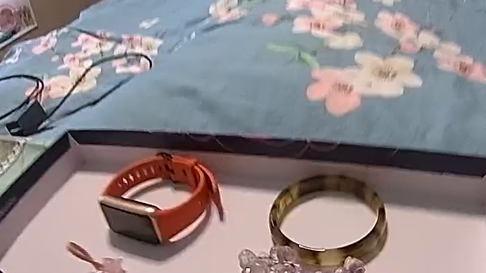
Input: If the photo were read like a map with north at the top, which of the pink hair clip near (108, 270) or the orange watch near (138, 220) would be further south?
[A] the pink hair clip
[B] the orange watch
Output: A
Input: In a left-to-right mirrored copy of this picture, which half holds the orange watch near (138, 220): right or left?
[A] right
[B] left
Output: A
Input: Sliding the pink hair clip near (108, 270) straight sideways out of the frame, which way is the longer trip, left or right?
[A] left
[B] right
Output: B
